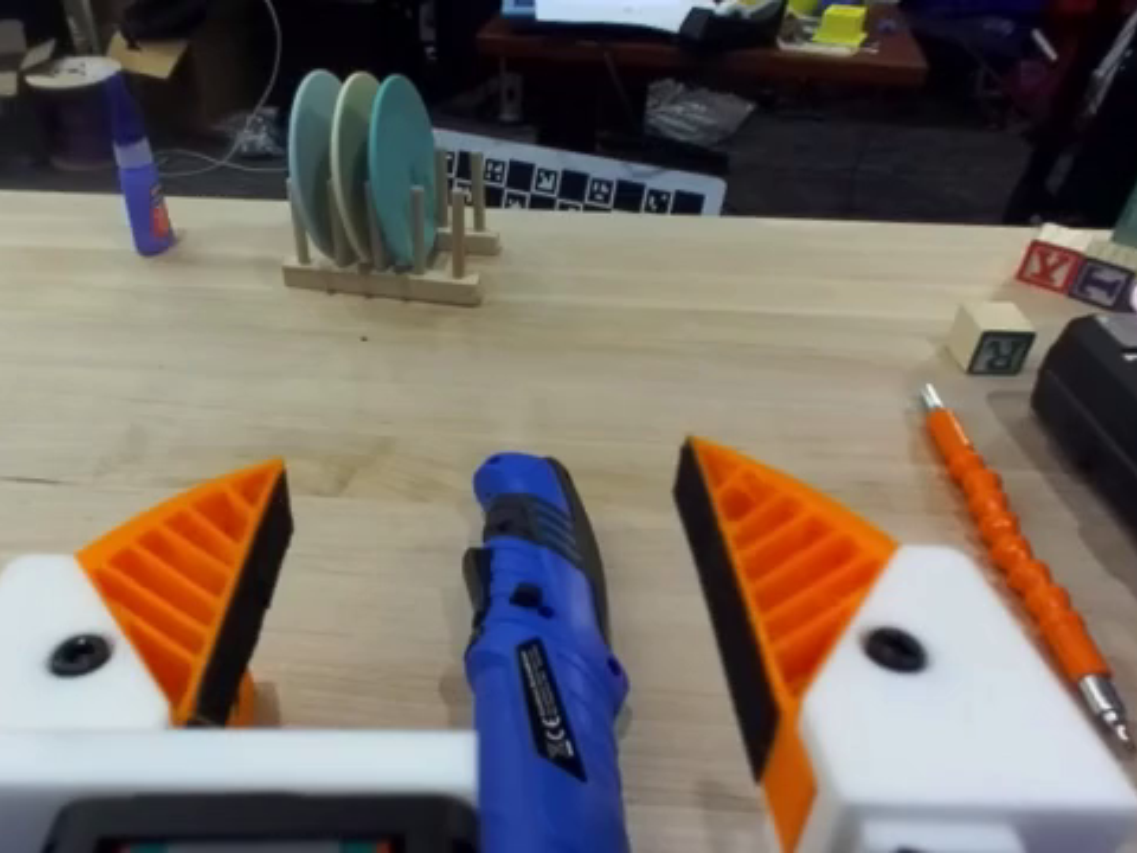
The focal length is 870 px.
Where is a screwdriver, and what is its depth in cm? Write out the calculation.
Location: (538, 629)
Opposite edges: (465, 652), (612, 652)
Size in the image = 612 - 465 = 147 px
Actual size ≈ 5.1 cm
Depth = focal length · actual size / size in the image = 870 · 5.1 / 147 = 30.2 cm
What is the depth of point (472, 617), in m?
0.354
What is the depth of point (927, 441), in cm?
44.2
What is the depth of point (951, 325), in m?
0.529
